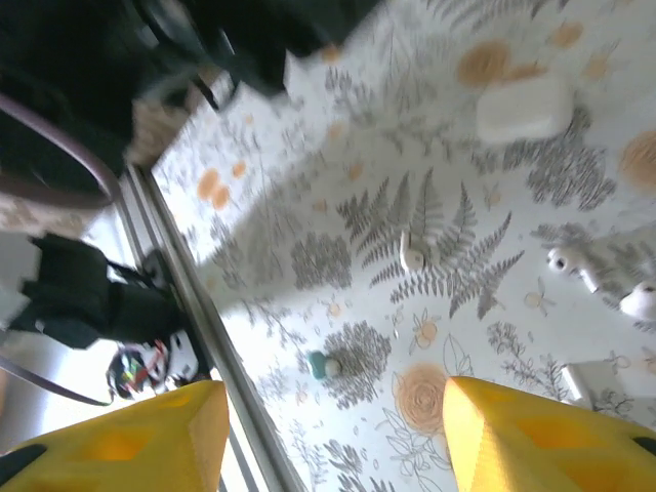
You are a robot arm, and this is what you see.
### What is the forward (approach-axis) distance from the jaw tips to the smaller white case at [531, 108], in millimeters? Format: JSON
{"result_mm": 197}

